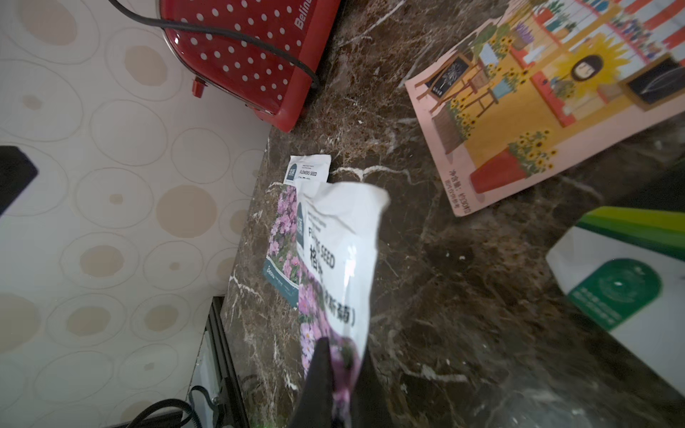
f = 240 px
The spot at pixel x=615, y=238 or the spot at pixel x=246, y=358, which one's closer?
It looks like the spot at pixel x=615, y=238 is nearer.
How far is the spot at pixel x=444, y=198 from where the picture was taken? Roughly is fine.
I'd say 16 centimeters.
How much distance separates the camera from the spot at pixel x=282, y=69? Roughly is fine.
32 centimeters.
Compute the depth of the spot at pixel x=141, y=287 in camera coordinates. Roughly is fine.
Estimated at 48 centimeters.
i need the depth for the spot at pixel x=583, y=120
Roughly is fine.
It's 11 centimeters away.
